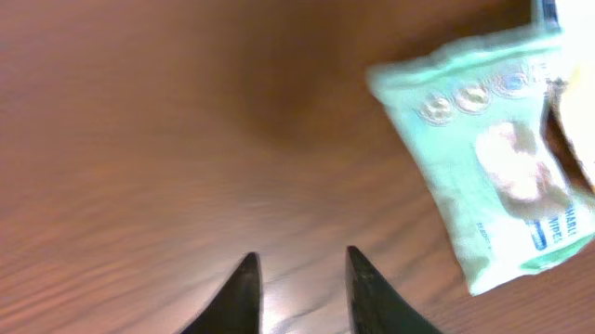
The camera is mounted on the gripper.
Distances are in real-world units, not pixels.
| point 407,130 → point 170,36 length | 14.7 cm. |
| Distance (point 261,120, point 228,185) | 4.3 cm. |
| point 341,85 to point 353,23 dist | 3.6 cm. |
| point 228,185 camera range | 17.9 cm. |
| depth at point 305,195 | 17.8 cm. |
| point 261,120 camera range | 17.6 cm. |
| depth of point 170,36 | 17.5 cm. |
